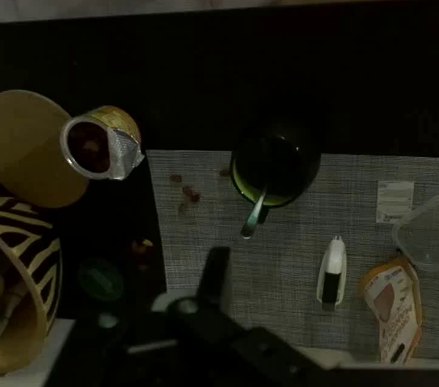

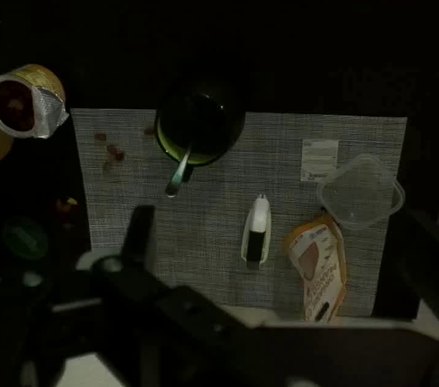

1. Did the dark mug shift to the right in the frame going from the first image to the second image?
no
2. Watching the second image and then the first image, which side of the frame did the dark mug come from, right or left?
left
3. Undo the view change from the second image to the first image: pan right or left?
right
